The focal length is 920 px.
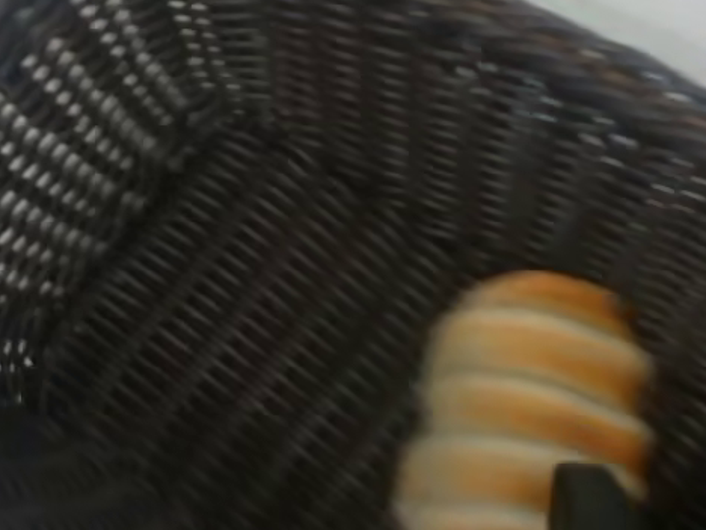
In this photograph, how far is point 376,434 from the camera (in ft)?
1.026

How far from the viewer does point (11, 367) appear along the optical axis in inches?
13.36

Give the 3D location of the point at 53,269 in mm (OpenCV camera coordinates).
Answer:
(-109, 2, 338)

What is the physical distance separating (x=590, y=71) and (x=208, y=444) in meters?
0.179

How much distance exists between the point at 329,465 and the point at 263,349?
1.92 inches

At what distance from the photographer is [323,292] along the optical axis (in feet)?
1.093

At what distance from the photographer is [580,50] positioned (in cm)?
24.3

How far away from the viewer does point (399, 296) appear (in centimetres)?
32.8

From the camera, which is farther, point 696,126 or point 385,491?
point 385,491

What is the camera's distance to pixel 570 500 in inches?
4.38

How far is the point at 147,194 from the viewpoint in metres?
0.356

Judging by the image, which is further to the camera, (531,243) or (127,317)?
(127,317)

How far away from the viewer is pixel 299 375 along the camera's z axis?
32.5cm

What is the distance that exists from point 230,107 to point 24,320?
0.110m

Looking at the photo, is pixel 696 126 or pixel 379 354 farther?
pixel 379 354

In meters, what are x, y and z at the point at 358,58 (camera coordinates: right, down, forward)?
(0.002, -0.065, 0.293)

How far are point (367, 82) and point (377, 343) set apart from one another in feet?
0.295
